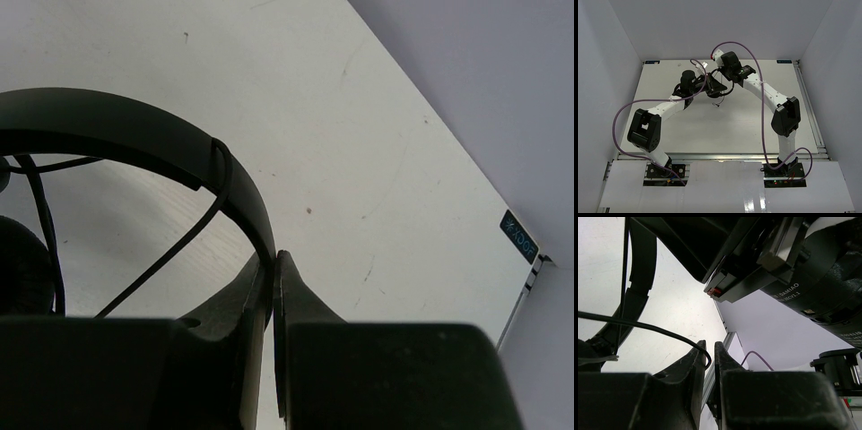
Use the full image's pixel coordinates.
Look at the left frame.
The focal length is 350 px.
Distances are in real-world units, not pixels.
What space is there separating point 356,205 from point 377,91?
0.138m

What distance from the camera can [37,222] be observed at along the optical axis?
0.278m

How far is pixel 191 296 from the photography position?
0.332m

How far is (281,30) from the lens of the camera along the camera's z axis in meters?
0.359

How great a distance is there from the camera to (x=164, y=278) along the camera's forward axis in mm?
321

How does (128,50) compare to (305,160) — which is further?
(305,160)

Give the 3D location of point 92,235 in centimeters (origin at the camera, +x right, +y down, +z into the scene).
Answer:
(-16.4, 1.2, 29.5)

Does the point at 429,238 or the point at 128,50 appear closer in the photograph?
the point at 128,50

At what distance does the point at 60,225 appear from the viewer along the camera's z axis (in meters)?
0.285

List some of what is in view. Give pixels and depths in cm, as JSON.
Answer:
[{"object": "thin curved black plastic headband", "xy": [116, 126], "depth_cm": 8.8}]

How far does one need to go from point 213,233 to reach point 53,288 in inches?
6.92

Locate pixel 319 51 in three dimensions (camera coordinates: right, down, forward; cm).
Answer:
(3.5, -18.3, 37.9)

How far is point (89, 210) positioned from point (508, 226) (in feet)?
1.839

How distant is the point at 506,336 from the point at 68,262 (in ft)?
2.087

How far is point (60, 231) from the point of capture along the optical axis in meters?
0.285

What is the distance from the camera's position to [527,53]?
0.338 meters

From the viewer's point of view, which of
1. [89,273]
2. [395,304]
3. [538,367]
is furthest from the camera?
[538,367]

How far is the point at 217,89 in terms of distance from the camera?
334mm
